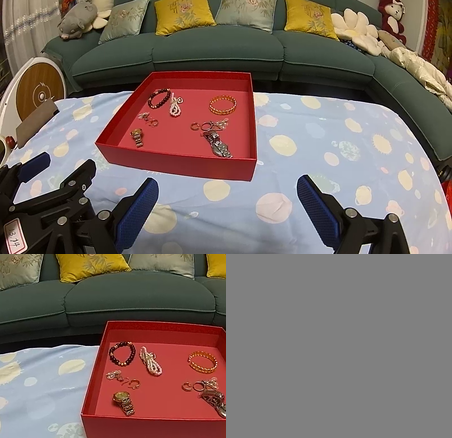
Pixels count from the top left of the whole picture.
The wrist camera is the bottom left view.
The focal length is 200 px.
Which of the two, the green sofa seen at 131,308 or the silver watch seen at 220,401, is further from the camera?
green sofa
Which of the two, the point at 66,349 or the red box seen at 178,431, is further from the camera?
point at 66,349
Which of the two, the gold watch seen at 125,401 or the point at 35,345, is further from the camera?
point at 35,345
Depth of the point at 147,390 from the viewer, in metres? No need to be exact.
0.29
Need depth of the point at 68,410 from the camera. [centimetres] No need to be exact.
26
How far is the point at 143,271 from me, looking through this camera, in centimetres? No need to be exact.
113
